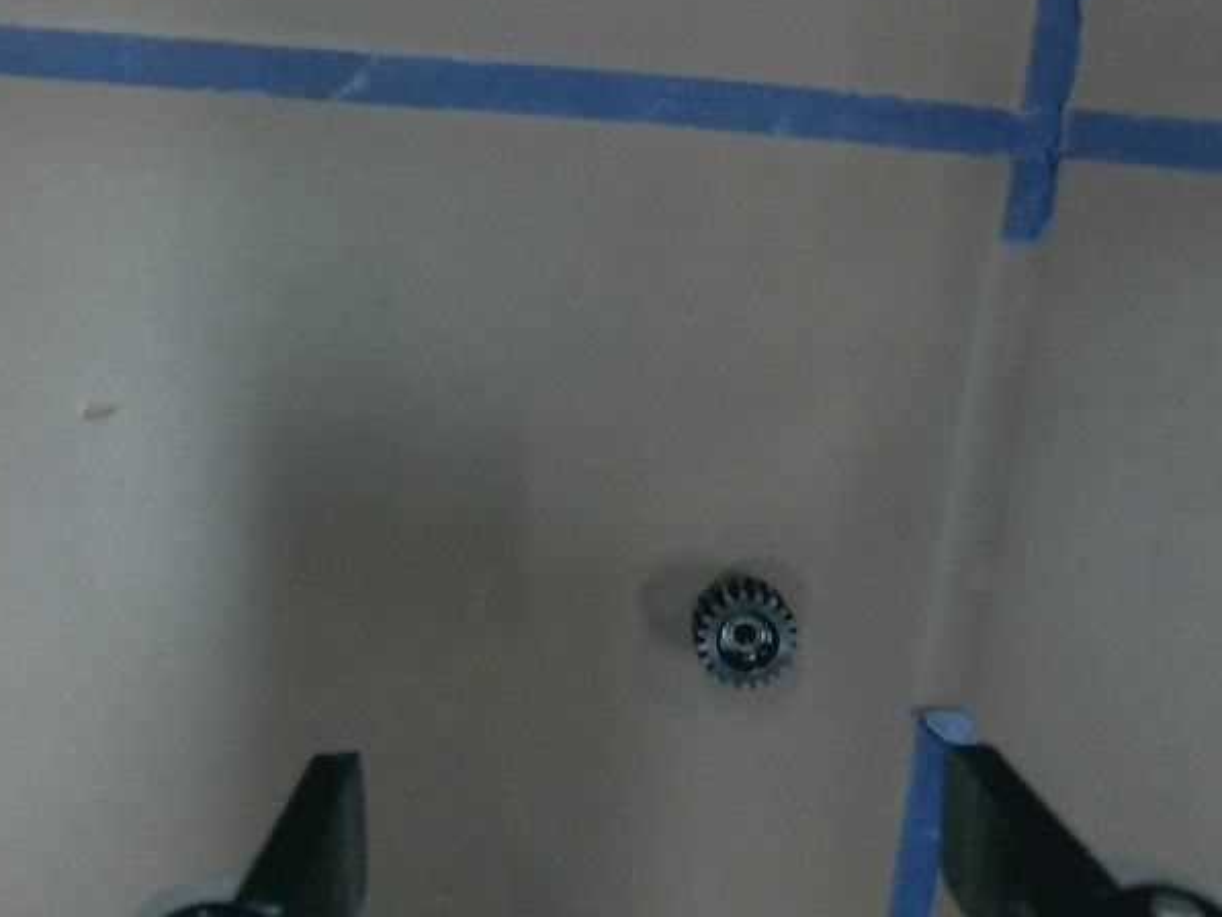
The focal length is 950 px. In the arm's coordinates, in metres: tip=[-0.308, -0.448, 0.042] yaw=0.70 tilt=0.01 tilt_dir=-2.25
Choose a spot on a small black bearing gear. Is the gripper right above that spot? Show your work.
Small black bearing gear: pixel (746, 631)
Spot straight below the gripper: (633, 661)
Gap right in the picture ~ 0.023 m
Gap up in the picture ~ 0.008 m
Picture right, in the arm's axes = (cos(yaw), sin(yaw)) = (cos(0.70), sin(0.70)) = (0.765, 0.644)
Picture up, in the arm's axes = (-sin(yaw), cos(yaw)) = (-0.644, 0.765)
Move = gap right * picture right + gap up * picture up = 0.023 * (0.765, 0.644) + 0.008 * (-0.644, 0.765) = (0.012, 0.021) m
New position = tip + move = (-0.308, -0.448) + (0.012, 0.021) = (-0.296, -0.427) m
Length of the move = sqrt(0.012**2 + 0.021**2) = 0.024 m
Lined up (within 0.02 m)? 0.024 >= 0.02, so no
